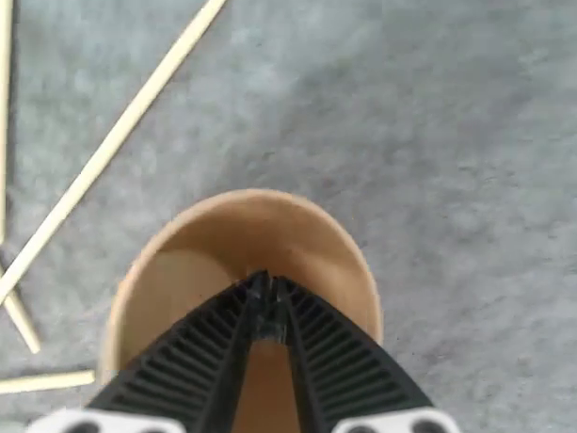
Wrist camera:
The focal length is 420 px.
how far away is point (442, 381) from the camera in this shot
~7.8 inches
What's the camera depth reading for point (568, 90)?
~6.9 inches
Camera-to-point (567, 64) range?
~6.9 inches
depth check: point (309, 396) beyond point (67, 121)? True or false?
false
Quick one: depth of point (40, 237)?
~7.6 inches
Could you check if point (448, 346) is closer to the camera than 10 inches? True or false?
true
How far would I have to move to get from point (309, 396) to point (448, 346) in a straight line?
~5.2 inches
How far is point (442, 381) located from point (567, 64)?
~5.9 inches
